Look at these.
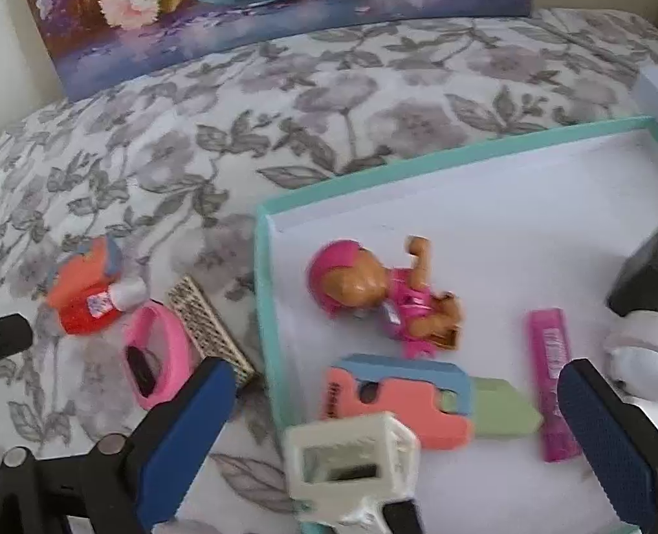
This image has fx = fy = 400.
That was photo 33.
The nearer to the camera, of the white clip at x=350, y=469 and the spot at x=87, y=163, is the white clip at x=350, y=469.
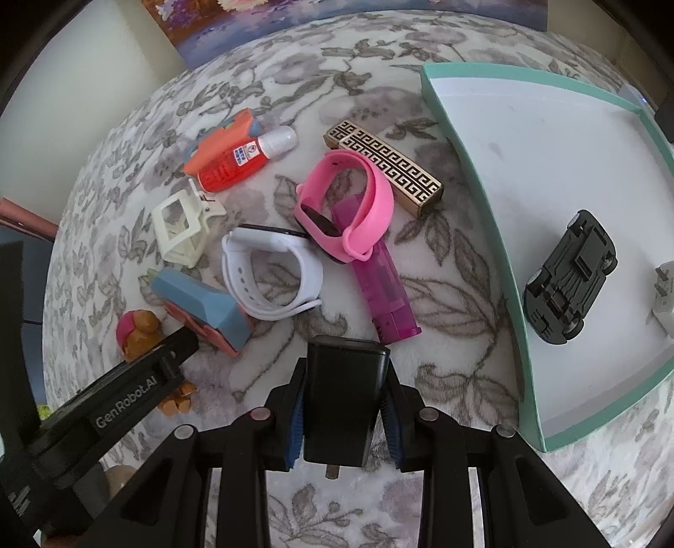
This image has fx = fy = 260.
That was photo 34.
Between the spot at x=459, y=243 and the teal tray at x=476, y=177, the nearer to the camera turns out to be the teal tray at x=476, y=177.
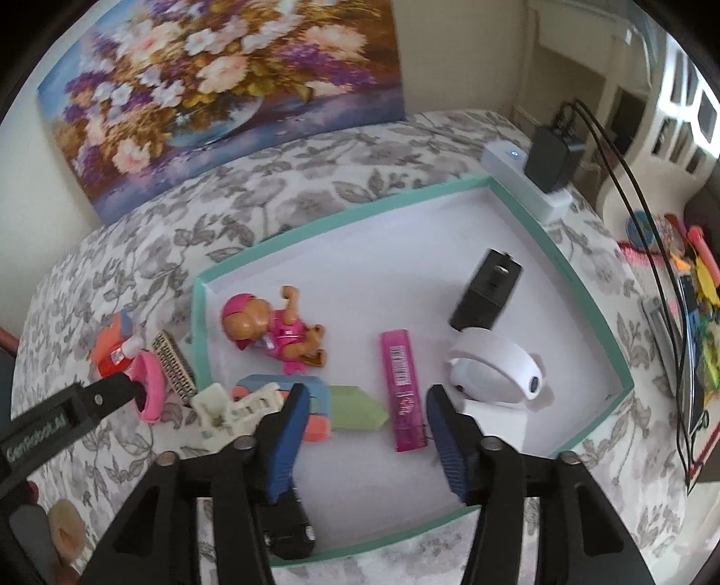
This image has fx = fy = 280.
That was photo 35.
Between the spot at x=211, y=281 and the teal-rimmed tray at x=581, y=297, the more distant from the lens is the spot at x=211, y=281.
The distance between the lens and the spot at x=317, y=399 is 16.4cm.
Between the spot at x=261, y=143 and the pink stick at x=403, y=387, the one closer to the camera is the pink stick at x=403, y=387.
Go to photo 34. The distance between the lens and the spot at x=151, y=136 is 23.4cm.
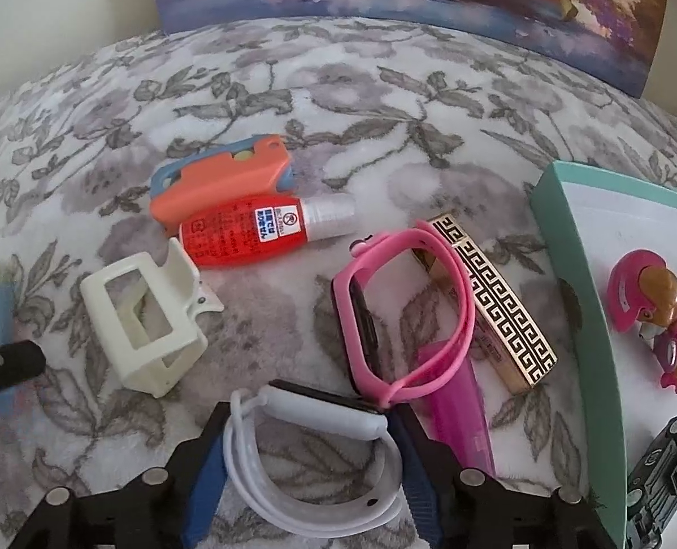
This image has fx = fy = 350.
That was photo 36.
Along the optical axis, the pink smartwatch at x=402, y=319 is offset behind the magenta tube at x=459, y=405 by 2.5cm.
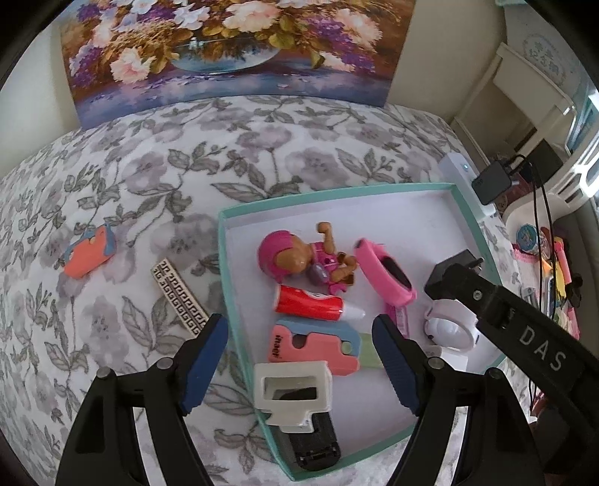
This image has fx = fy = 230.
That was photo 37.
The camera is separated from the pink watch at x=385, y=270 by 16.7cm.
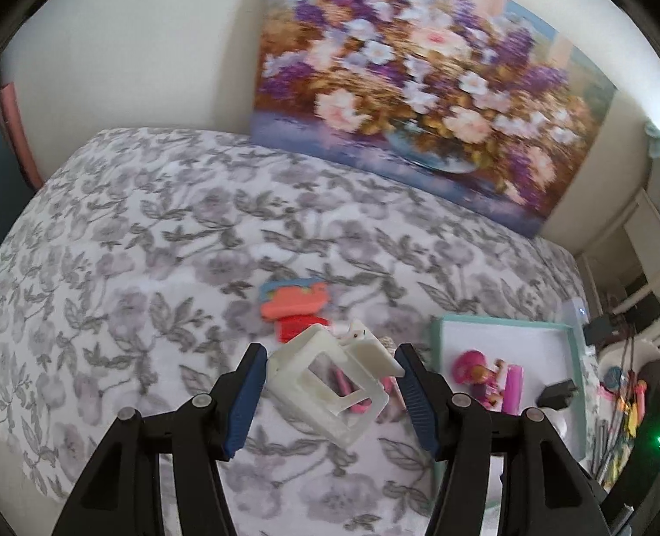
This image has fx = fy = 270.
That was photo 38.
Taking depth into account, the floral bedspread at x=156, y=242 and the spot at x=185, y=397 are 20.4cm apart.
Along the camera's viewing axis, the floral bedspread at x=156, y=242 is 30.0cm out.
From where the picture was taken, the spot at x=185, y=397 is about 21.2cm away.
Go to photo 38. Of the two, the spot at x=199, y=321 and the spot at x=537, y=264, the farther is the spot at x=537, y=264.
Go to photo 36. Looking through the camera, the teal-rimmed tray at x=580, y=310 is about 12.4cm away.
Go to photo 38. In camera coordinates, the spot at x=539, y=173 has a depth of 34.5cm.
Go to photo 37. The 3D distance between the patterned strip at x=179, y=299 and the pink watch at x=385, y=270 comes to 16.5cm.
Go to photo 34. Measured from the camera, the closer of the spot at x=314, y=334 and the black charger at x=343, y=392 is the black charger at x=343, y=392.
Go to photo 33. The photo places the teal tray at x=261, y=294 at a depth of 20.5cm.
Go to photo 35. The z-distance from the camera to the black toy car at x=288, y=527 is 12.6cm.
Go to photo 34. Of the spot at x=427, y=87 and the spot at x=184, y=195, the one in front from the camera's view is the spot at x=427, y=87.
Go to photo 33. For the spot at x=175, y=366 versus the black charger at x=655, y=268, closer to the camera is the black charger at x=655, y=268.
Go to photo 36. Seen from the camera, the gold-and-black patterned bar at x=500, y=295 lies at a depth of 12.7cm.
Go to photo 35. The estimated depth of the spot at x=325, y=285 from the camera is 22.0cm.
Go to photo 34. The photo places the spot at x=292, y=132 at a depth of 15.0cm.
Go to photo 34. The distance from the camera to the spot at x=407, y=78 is 14.9cm.
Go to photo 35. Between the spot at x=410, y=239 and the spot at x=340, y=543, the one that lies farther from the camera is the spot at x=410, y=239.
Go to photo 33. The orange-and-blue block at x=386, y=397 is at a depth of 17.4cm.
